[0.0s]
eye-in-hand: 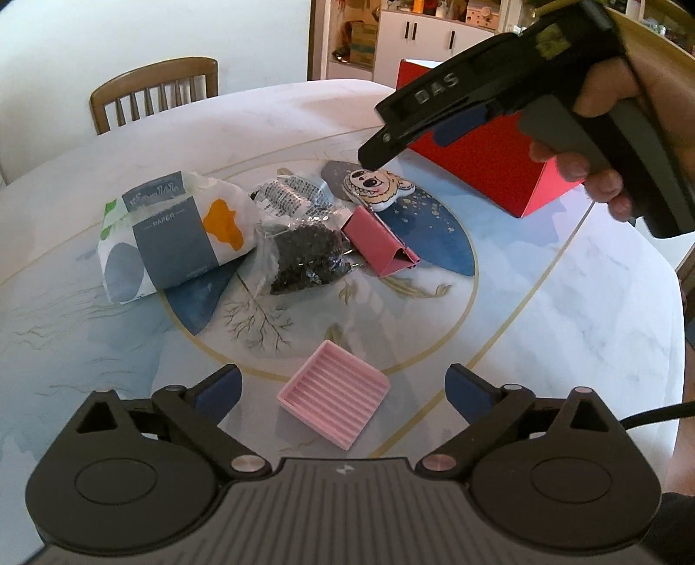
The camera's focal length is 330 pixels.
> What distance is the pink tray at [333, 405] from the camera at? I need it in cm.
15.5
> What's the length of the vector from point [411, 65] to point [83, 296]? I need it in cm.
40.1
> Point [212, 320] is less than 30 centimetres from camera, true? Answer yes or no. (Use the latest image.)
yes
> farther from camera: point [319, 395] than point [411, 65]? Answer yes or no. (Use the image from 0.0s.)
no
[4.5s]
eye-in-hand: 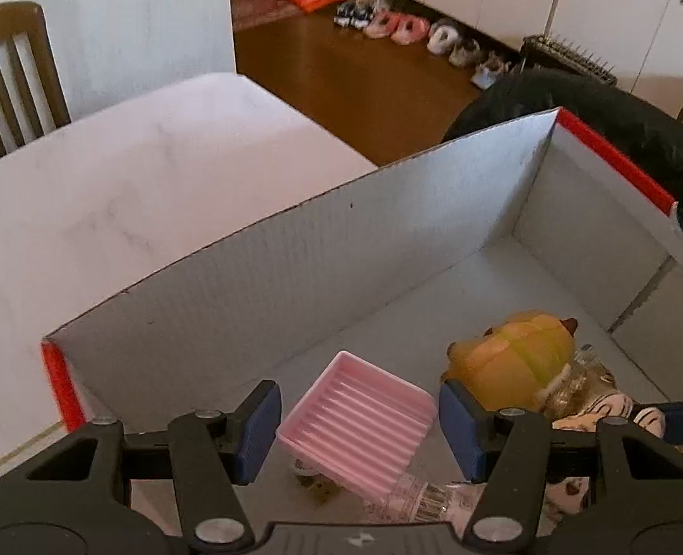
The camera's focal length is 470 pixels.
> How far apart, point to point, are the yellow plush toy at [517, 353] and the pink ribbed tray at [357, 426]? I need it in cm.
10.3
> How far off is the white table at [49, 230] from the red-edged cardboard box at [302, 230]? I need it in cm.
24.4
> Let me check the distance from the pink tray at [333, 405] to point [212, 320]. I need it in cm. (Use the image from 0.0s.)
9.0
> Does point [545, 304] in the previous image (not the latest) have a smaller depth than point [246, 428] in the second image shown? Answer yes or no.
no
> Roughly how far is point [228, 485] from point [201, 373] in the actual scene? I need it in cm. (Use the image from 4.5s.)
15.3
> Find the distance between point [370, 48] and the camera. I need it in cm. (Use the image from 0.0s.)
218.3
